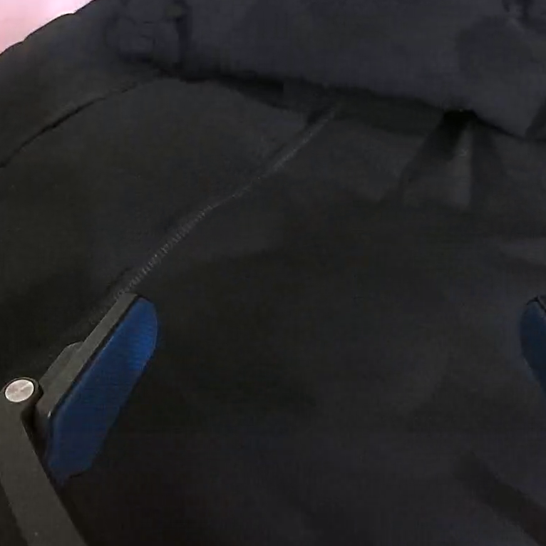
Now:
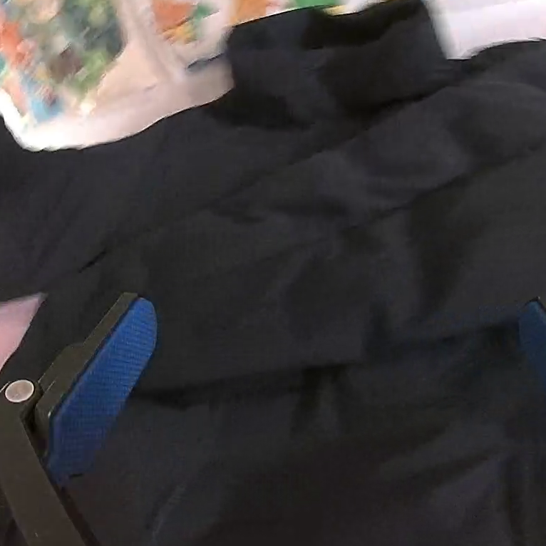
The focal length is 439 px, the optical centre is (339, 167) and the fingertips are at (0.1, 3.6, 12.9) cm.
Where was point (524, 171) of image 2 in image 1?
out of view
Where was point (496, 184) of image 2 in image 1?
out of view
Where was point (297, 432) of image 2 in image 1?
[417, 178]
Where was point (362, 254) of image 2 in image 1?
out of view
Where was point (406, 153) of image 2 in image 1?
out of view
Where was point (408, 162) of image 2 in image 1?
out of view
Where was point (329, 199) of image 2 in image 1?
out of view
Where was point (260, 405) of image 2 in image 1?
[375, 135]
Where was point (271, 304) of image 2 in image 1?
[429, 34]
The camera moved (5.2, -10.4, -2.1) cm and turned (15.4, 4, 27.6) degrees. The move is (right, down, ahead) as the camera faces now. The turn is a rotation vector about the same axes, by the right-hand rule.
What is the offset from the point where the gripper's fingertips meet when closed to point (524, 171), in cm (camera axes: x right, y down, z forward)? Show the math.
Same point in image 1: out of view, so can't triangulate
Depth ≈ 26.4 cm
Right of the camera ≈ 11.9 cm
Down from the camera ≈ 0.2 cm
From the fingertips = (right, down, depth) - fingertips = (11.9, 0.2, 26.4) - (0.1, 3.6, 12.9) = (11.8, -3.4, 13.5) cm
Between the fingers? no
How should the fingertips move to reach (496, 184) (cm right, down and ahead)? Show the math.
Same point in image 1: out of view, so can't triangulate
Depth ≈ 26.4 cm
Right of the camera ≈ 9.9 cm
Down from the camera ≈ 1.0 cm
From the fingertips = (right, down, depth) - fingertips = (9.9, 1.0, 26.4) - (0.1, 3.6, 12.9) = (9.8, -2.6, 13.5) cm
Between the fingers? no
